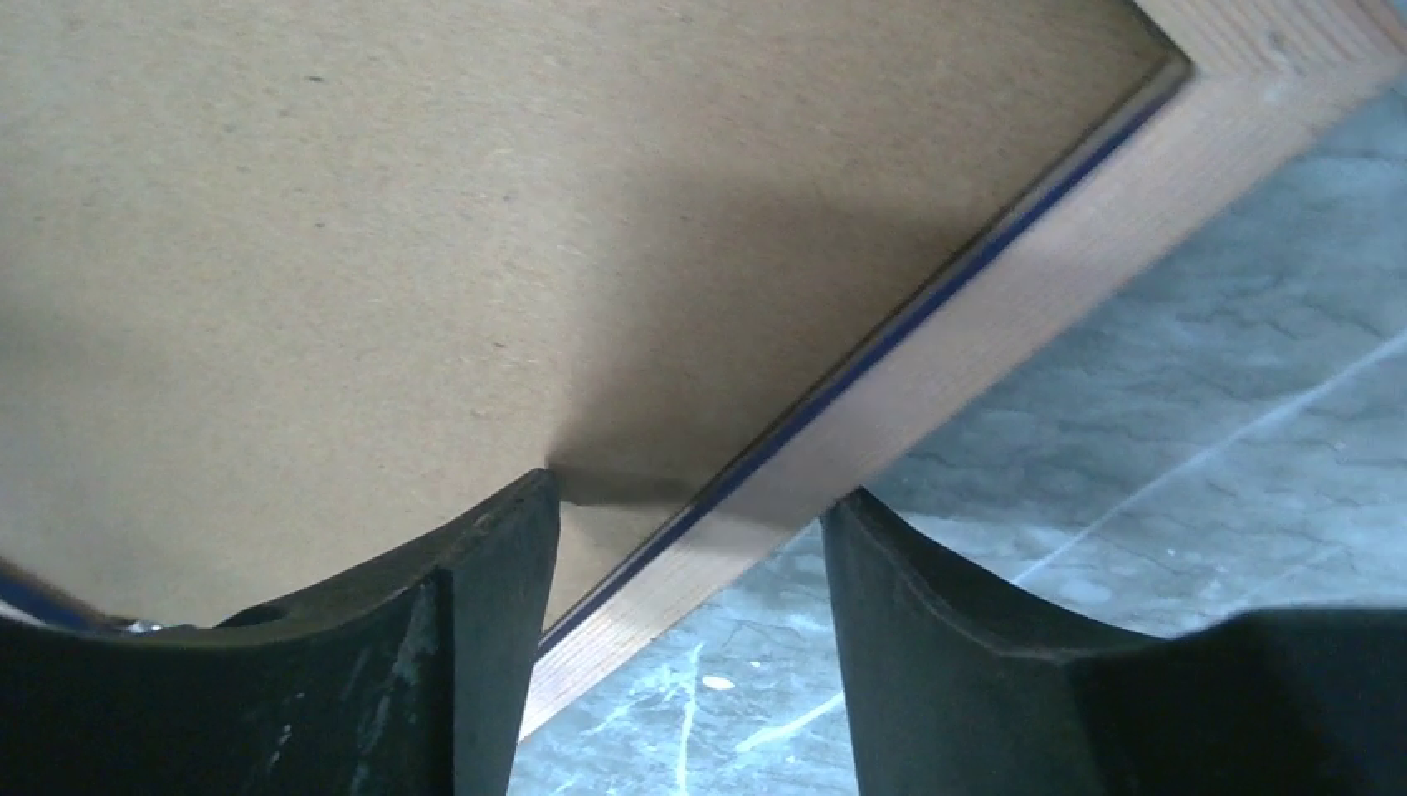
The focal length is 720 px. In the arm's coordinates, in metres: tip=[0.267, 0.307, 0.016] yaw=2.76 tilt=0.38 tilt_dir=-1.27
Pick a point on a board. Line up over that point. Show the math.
Board: pixel (415, 249)
Where the gripper would land: (688, 485)
Offset right in the image ~ -0.050 m
Offset up in the image ~ 0.047 m
Image right, in the arm's axes = (cos(yaw), sin(yaw)) = (cos(2.76), sin(2.76)) = (-0.928, 0.372)
Image up, in the arm's axes = (-sin(yaw), cos(yaw)) = (-0.372, -0.928)
Move = offset right * image right + offset up * image up = -0.050 * (-0.928, 0.372) + 0.047 * (-0.372, -0.928) = (0.029, -0.062) m
Target = tip + move = (0.267, 0.307) + (0.029, -0.062) = (0.296, 0.245) m
Distance to move = sqrt(0.029**2 + (-0.062)**2) = 0.068 m
Lined up to begin with (within 0.02 m)? 0.068 >= 0.02, so no
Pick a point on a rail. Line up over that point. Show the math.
Rail: pixel (996, 317)
Where the gripper would land: (688, 485)
Offset right in the image ~ 0.052 m
Offset up in the image ~ 0.045 m
Image right, in the arm's axes = (cos(yaw), sin(yaw)) = (cos(2.76), sin(2.76)) = (-0.928, 0.372)
Image up, in the arm's axes = (-sin(yaw), cos(yaw)) = (-0.372, -0.928)
Move = offset right * image right + offset up * image up = 0.052 * (-0.928, 0.372) + 0.045 * (-0.372, -0.928) = (-0.065, -0.022) m
Target = tip + move = (0.267, 0.307) + (-0.065, -0.022) = (0.202, 0.285) m
Distance to move = sqrt((-0.065)**2 + (-0.022)**2) = 0.069 m
Lined up to begin with (within 0.02 m)? 0.069 >= 0.02, so no
